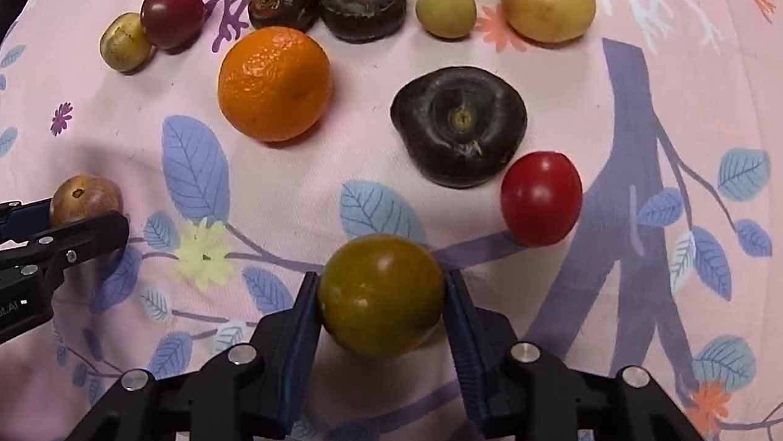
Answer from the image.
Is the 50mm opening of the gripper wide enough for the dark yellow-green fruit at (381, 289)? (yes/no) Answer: Yes.
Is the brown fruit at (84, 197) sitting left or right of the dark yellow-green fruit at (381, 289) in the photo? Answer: Left.
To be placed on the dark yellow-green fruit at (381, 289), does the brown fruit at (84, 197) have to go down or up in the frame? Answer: Down.
